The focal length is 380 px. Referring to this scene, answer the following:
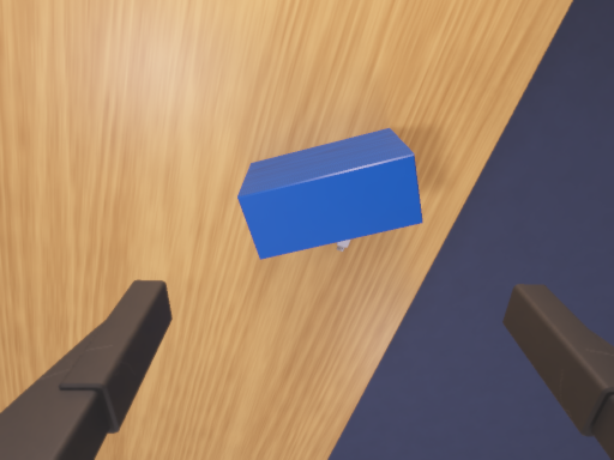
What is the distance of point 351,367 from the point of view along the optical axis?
1.644 ft

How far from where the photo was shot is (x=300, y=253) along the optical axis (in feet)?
1.379

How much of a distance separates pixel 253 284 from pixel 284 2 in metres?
0.284

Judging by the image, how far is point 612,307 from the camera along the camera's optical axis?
52.80 inches

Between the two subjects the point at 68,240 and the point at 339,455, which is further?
the point at 339,455

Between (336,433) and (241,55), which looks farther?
(336,433)

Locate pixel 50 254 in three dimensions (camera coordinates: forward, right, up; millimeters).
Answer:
(417, -282, -27)

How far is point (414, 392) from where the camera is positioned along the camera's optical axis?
152.9 centimetres

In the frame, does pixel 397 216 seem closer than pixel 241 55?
Yes

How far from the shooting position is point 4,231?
40.4cm

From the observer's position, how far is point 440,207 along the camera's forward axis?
39.7 cm

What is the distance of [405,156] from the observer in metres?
0.280

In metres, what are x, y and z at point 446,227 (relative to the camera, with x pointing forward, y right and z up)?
(0.407, 0.150, 0.003)

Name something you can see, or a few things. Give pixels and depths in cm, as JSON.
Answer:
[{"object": "block", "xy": [331, 193], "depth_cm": 29.1}]

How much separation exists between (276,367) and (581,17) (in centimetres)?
108.8

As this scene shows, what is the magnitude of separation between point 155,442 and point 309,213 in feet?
1.591

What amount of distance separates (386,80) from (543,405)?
176.2cm

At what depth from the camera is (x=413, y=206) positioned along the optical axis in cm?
29.7
